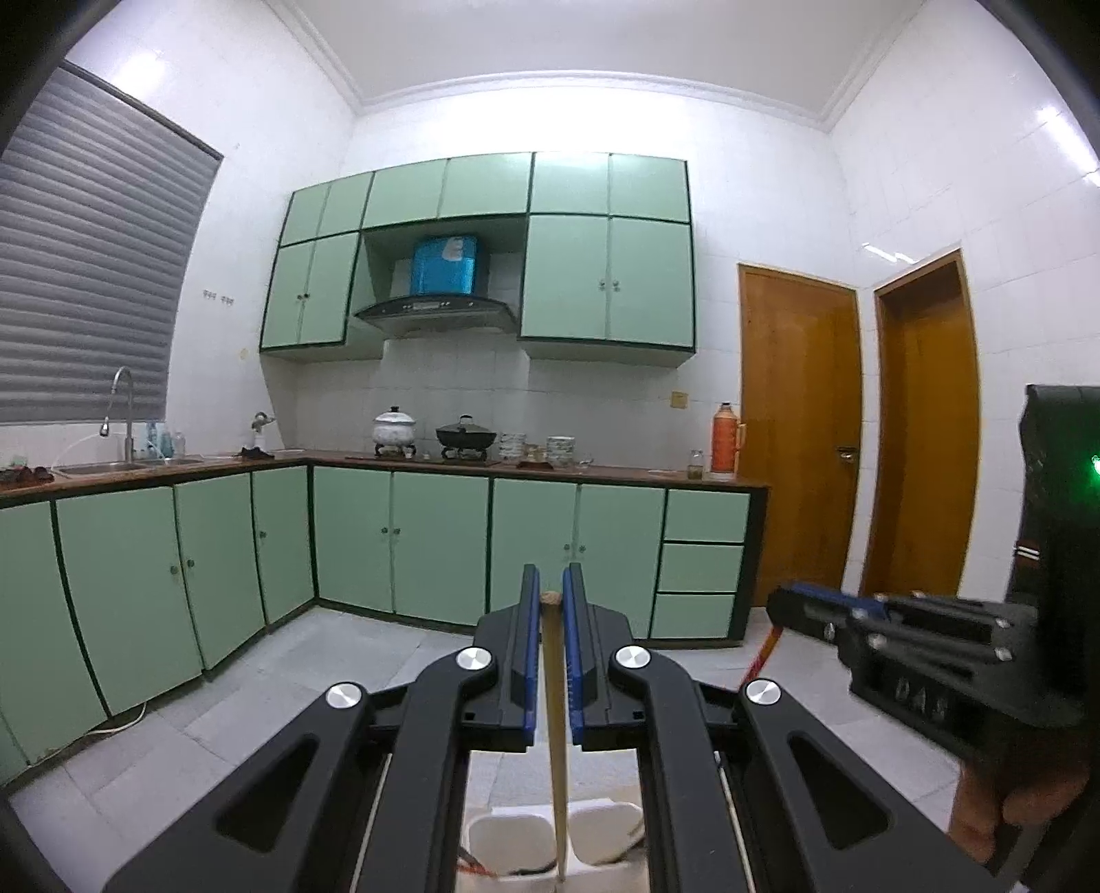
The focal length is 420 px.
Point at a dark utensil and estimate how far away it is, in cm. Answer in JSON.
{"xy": [464, 435], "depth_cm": 194.4}
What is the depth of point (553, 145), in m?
2.10
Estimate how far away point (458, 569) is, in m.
1.80
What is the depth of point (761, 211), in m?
2.03
